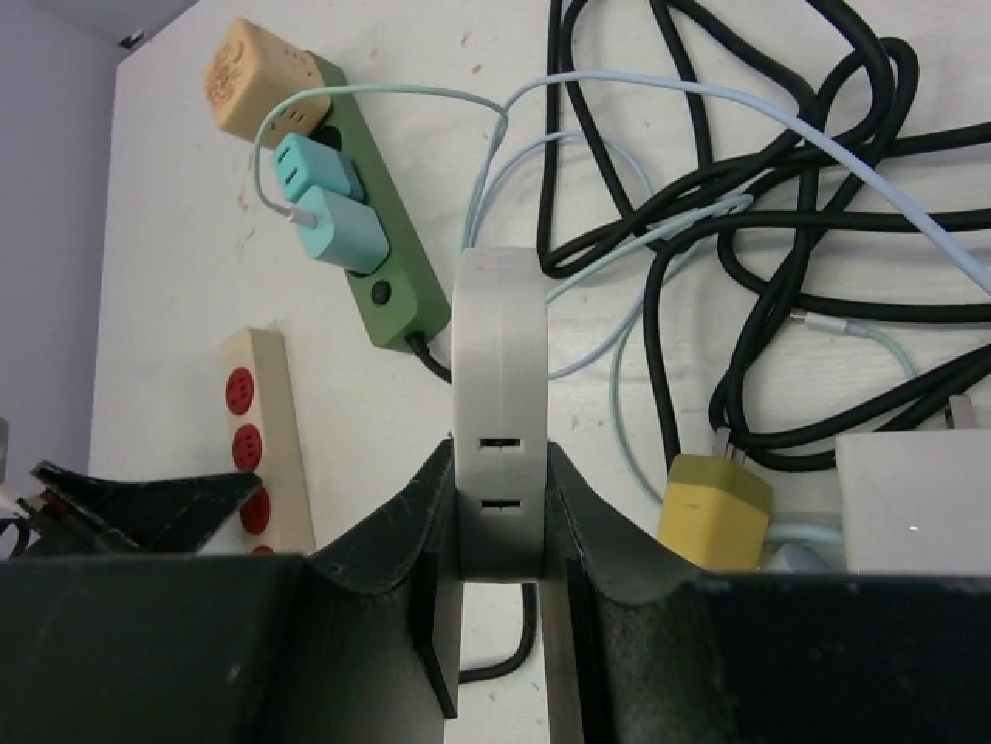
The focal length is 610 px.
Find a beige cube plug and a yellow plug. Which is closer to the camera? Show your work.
Beige cube plug: at (256, 68), depth ≈ 36.6 cm
Yellow plug: at (717, 504), depth ≈ 22.9 cm
Compare the depths: 22.9 < 36.6
Answer: yellow plug
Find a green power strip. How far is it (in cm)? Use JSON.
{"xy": [400, 298], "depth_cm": 36.2}
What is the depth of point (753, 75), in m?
0.275
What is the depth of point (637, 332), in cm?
30.1
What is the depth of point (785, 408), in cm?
25.8
